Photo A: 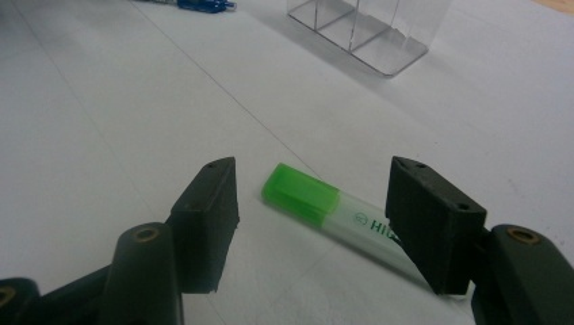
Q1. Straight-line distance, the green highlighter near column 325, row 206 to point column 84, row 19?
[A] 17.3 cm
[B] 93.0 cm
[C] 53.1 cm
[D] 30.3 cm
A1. D

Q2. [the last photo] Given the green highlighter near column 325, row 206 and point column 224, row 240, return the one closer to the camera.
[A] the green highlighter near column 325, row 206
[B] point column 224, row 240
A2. B

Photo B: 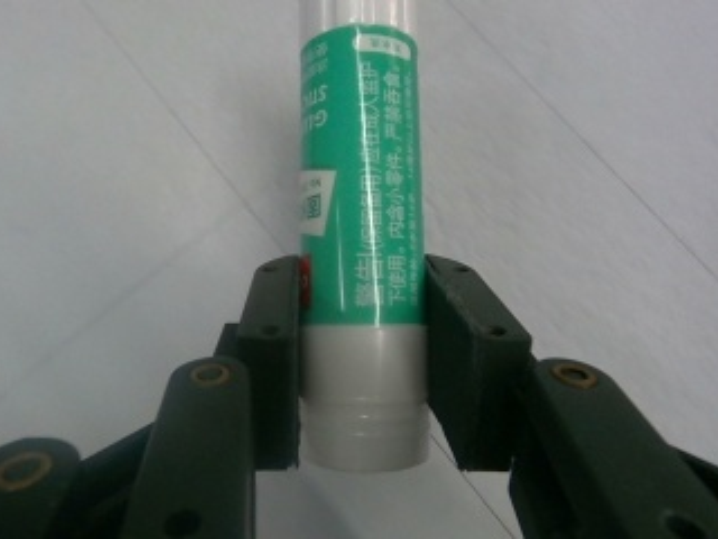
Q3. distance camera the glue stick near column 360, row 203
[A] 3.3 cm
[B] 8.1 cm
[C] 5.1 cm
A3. B

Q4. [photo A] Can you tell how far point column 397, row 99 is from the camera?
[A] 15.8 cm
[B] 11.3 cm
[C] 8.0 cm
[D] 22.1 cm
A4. D

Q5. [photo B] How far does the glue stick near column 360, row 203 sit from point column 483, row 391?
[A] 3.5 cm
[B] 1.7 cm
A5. A

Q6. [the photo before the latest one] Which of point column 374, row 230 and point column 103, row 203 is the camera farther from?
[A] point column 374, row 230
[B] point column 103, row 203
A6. B

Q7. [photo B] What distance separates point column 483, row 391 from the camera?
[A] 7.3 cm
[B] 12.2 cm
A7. A

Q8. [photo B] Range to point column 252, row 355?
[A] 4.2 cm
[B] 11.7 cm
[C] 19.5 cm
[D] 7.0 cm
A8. D

